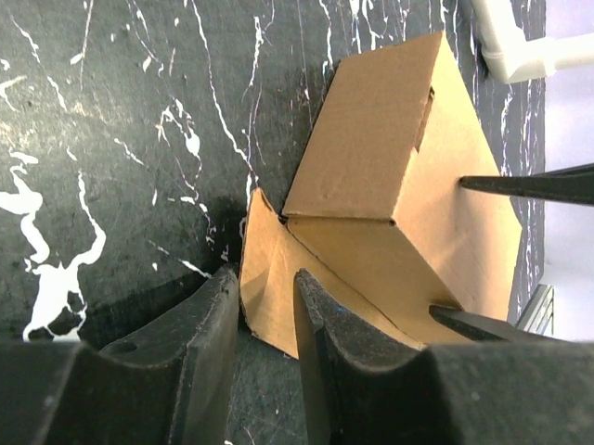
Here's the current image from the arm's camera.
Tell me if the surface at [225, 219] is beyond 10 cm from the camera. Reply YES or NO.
YES.
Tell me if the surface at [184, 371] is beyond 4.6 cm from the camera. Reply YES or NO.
YES.
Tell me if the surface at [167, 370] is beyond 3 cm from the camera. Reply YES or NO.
YES.
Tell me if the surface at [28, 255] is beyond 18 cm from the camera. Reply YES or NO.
NO.
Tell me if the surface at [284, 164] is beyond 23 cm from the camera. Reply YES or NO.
NO.
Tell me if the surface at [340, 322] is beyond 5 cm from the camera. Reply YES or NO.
YES.
